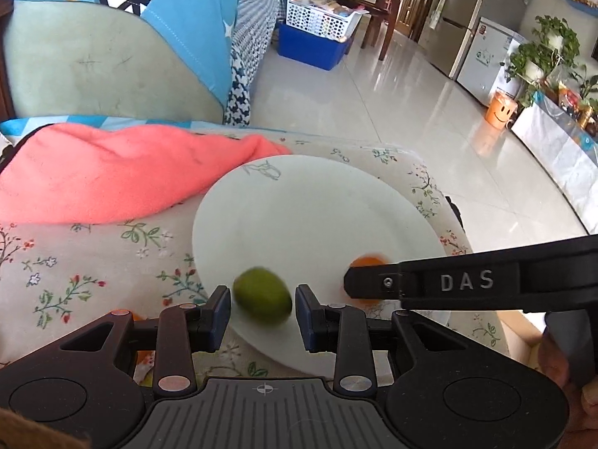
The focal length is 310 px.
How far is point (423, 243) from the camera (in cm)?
24.6
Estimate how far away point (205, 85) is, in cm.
32.9
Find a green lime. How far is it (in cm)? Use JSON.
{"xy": [263, 299], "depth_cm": 14.4}
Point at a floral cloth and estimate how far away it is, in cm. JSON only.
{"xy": [57, 263], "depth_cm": 18.4}
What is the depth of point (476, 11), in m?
1.844
